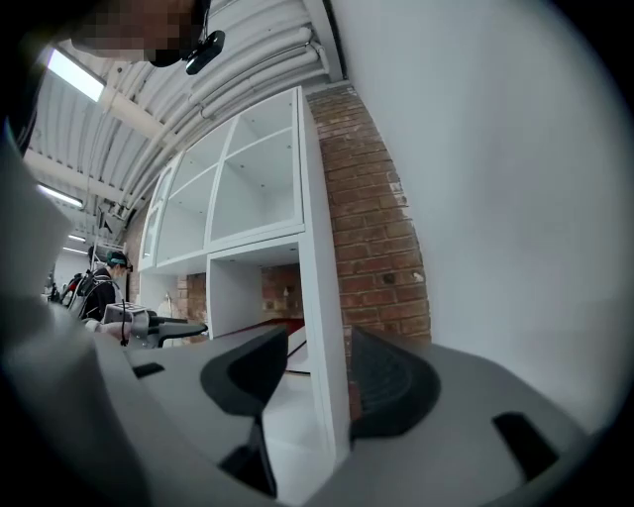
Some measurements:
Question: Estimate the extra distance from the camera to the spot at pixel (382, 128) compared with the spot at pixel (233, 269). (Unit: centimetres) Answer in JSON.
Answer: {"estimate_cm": 14.0}

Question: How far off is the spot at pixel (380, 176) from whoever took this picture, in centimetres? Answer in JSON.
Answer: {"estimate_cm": 57.6}

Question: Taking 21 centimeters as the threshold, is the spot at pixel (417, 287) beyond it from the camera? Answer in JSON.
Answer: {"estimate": true}

